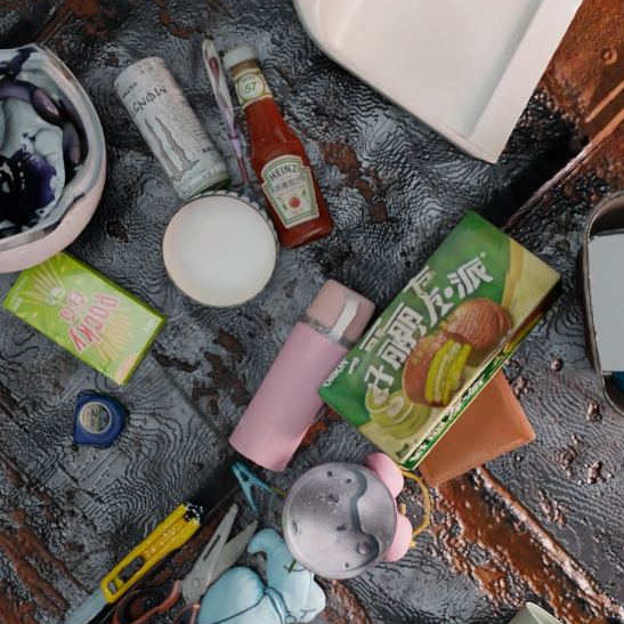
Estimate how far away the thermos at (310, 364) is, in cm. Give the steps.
Edge pixels: (352, 290), (252, 462)
True size across the line of sight ≈ 20.1 cm
Size in pixels = √((352 - 252)² + (462 - 290)²) = 199 px
Focal length ≈ 1050 px
Depth = focal length · true size / size in pixels = 1050 · 20.1 / 199 = 106.1 cm
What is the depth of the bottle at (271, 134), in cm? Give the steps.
Edge pixels: (236, 46), (311, 241)
True size across the line of sight ≈ 21.1 cm
Size in pixels = √((311 - 236)² + (241 - 46)²) = 209 px
Depth = focal length · true size / size in pixels = 1050 · 21.1 / 209 = 106.0 cm
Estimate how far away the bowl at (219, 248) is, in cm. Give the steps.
Edge pixels: (220, 190), (220, 307)
True size across the line of sight ≈ 11.9 cm
Size in pixels = 307 - 190 = 117 px
Depth = focal length · true size / size in pixels = 1050 · 11.9 / 117 = 106.8 cm
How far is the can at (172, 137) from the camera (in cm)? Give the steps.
Edge pixels: (131, 63), (208, 190)
True size across the line of sight ≈ 15.1 cm
Size in pixels = √((208 - 131)² + (190 - 63)²) = 149 px
Depth = focal length · true size / size in pixels = 1050 · 15.1 / 149 = 106.4 cm
